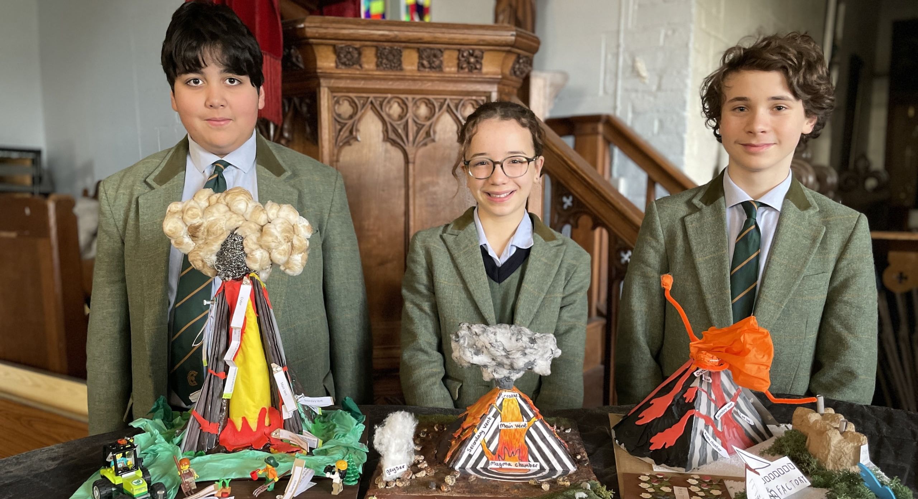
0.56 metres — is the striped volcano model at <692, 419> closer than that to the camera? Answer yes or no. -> No.
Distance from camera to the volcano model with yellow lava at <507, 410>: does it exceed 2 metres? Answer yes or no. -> No.
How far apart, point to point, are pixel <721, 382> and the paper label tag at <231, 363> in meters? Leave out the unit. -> 0.627
